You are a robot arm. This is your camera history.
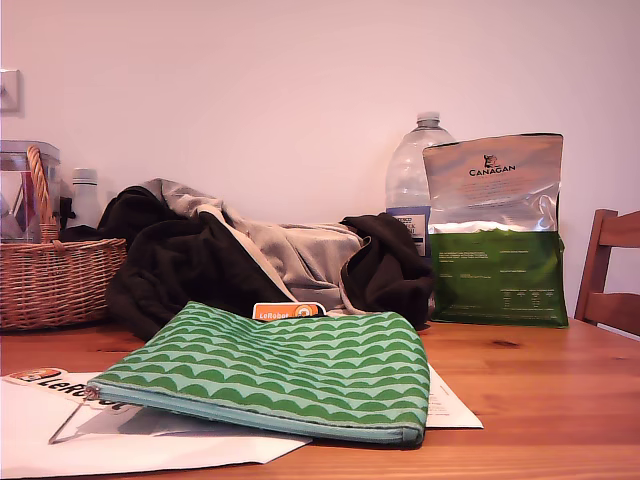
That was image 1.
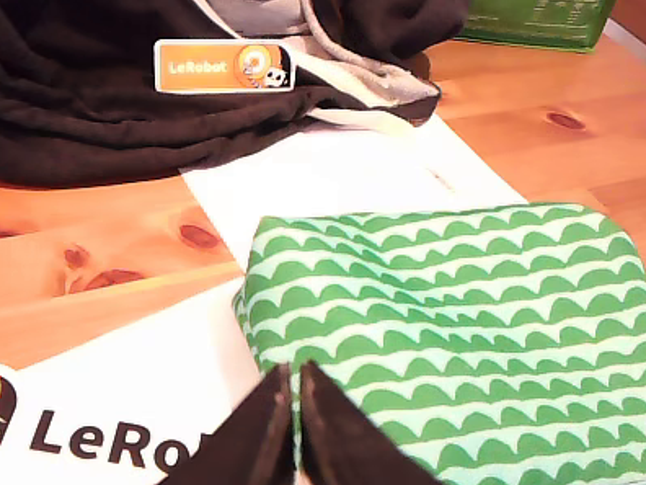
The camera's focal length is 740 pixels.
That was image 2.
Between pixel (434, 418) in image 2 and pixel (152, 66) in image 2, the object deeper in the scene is pixel (152, 66) in image 2.
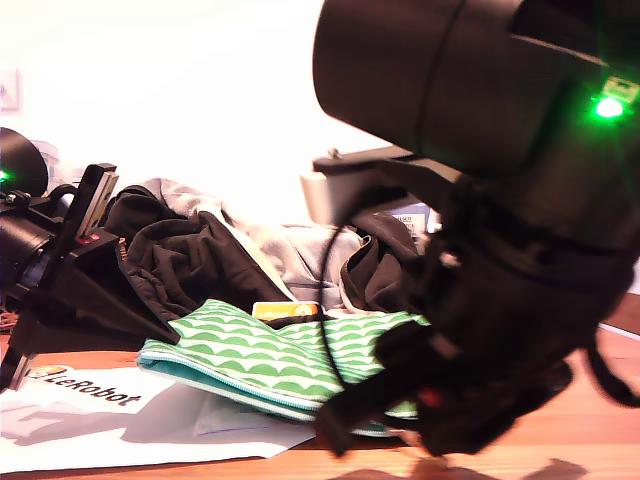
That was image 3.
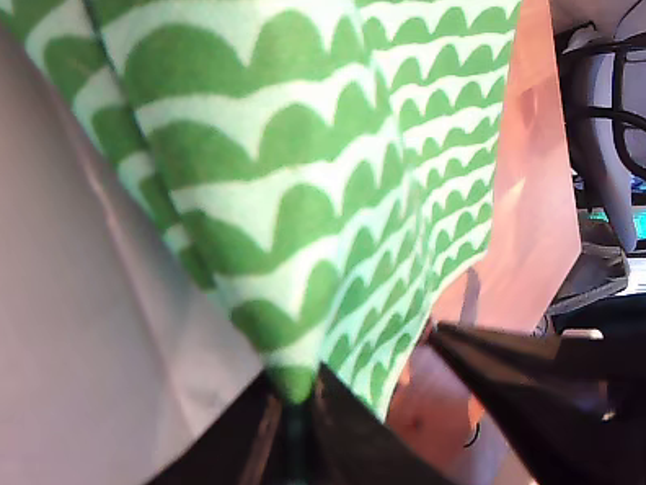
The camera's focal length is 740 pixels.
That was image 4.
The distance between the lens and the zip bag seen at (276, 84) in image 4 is 0.115 m.
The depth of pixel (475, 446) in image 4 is 0.353 m.
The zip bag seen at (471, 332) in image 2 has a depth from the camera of 0.342 m.
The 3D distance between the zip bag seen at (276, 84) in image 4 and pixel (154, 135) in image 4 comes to 0.021 m.
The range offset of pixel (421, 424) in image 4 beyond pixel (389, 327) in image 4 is 0.103 m.
